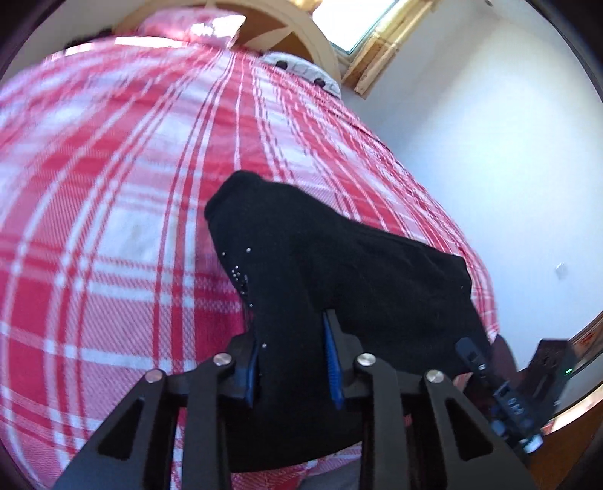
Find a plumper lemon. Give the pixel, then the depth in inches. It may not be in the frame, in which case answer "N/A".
N/A

Check whether the distance from the camera to pixel (205, 172) is below 4 inches.
no

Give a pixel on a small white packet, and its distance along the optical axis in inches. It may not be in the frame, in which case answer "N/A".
N/A

Pixel (205, 248) — depth? Round it.
6 inches

Where in the image can you see the bed? It may not be in the frame, in which case answer "N/A".
(113, 226)

